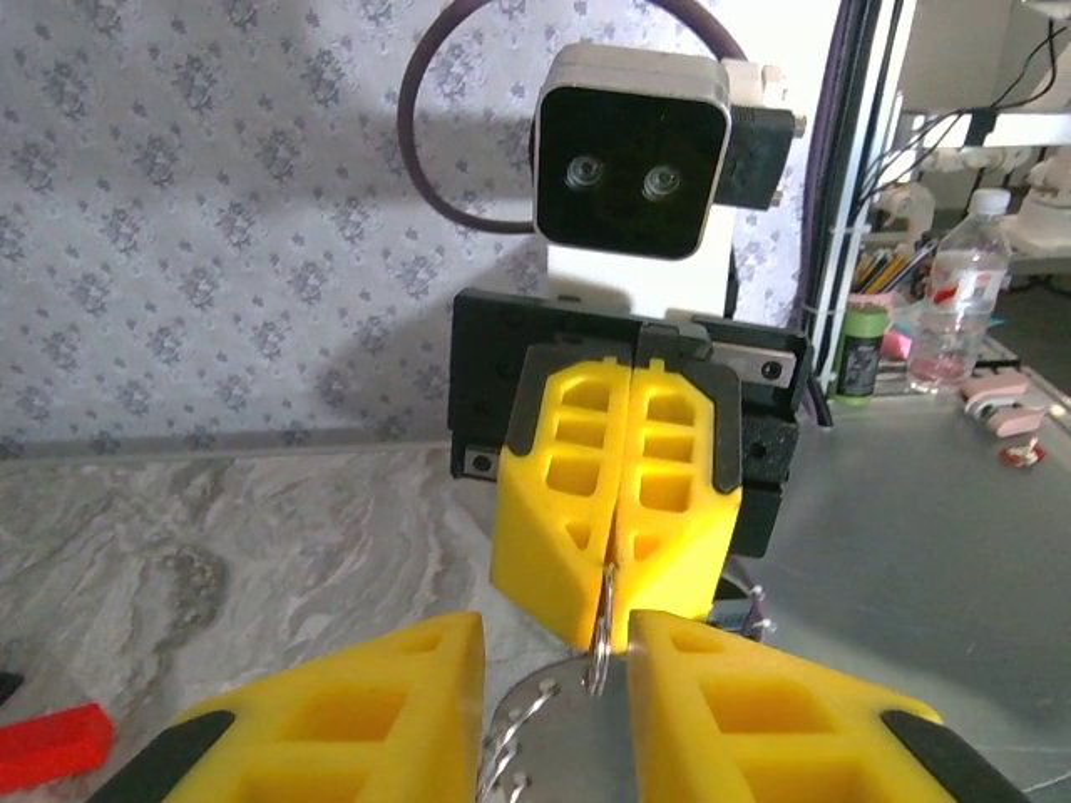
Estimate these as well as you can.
The length of the bottle at pixel (968, 271) is about 229 mm.
The real-world distance between the bottle at pixel (968, 271) and the red block at pixel (69, 743) is approximately 876 mm.
Weighing the bottle at pixel (968, 271) against the red block for camera distance, the nearer is the red block.
